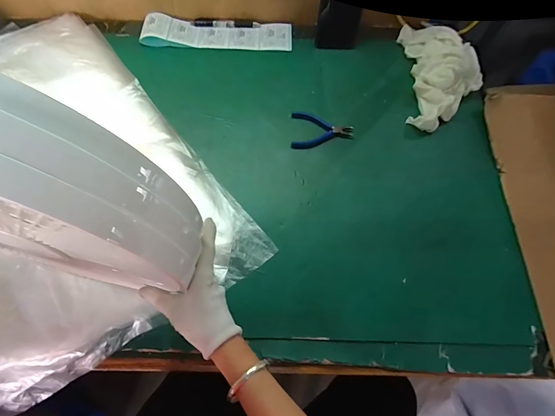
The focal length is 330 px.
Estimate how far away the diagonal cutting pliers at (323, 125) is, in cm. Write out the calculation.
Edge pixels: (291, 114), (352, 137)
Actual size across the view ≈ 11.8 cm
Size in pixels = √((352 - 291)² + (137 - 114)²) = 65 px
Distance = focal length · actual size / size in pixels = 330 · 11.8 / 65 = 59.9 cm
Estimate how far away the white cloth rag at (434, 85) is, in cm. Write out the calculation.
Edge pixels: (432, 25), (432, 132)
Actual size across the view ≈ 20.0 cm
Size in pixels = 132 - 25 = 107 px
Distance = focal length · actual size / size in pixels = 330 · 20.0 / 107 = 61.7 cm
